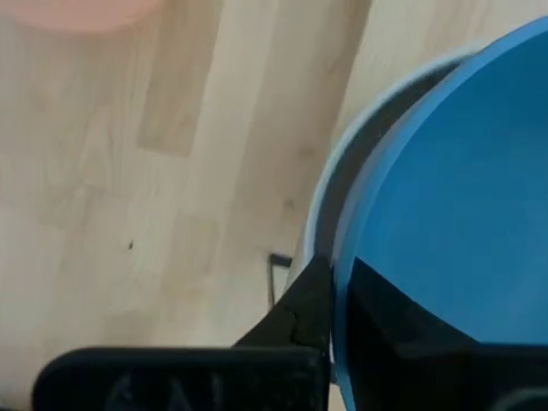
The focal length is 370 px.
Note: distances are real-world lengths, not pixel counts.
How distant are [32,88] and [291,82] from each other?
0.732 feet

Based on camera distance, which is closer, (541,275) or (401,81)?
(541,275)

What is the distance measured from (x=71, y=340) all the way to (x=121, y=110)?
0.23 m

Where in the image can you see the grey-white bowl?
(327, 217)

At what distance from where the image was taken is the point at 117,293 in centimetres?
35.7

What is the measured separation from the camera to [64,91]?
32.6 centimetres

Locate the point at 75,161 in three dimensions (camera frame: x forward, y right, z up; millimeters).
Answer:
(336, -176, 39)

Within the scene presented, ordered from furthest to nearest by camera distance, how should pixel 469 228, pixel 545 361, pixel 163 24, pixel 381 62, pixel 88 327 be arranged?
pixel 88 327
pixel 163 24
pixel 381 62
pixel 469 228
pixel 545 361

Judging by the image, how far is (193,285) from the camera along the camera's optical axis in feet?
1.17

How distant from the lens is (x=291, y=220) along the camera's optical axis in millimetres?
350

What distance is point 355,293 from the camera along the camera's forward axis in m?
0.08

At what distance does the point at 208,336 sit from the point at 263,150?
0.623ft

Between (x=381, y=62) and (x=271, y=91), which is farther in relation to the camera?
(x=271, y=91)

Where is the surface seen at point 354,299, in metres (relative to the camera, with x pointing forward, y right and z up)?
(0.077, 0.017, -0.020)

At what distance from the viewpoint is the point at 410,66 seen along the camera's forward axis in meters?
0.19

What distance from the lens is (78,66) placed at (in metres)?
0.32

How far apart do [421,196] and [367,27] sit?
0.356 ft

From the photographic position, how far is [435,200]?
0.404ft
